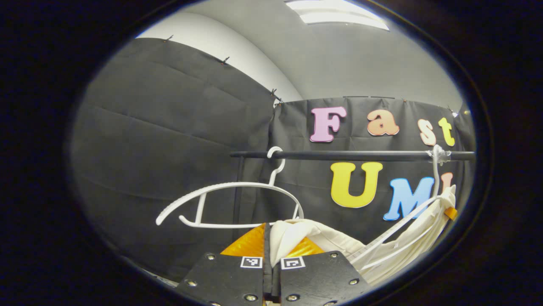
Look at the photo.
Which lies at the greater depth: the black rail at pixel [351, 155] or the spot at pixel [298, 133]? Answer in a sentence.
Of the black rail at pixel [351, 155] and the spot at pixel [298, 133], the more remote from the camera is the spot at pixel [298, 133].
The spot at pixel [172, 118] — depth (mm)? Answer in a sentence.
The camera is separated from the spot at pixel [172, 118] by 579 millimeters.
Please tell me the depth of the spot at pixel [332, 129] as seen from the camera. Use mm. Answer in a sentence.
Measured from the camera, the spot at pixel [332, 129] is 998 millimeters away.
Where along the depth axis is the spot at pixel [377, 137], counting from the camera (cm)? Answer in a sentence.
Measured from the camera, the spot at pixel [377, 137] is 71.6 centimeters away.
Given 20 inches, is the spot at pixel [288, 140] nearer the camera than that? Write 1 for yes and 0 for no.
0
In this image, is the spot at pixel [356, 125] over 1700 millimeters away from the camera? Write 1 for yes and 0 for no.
0
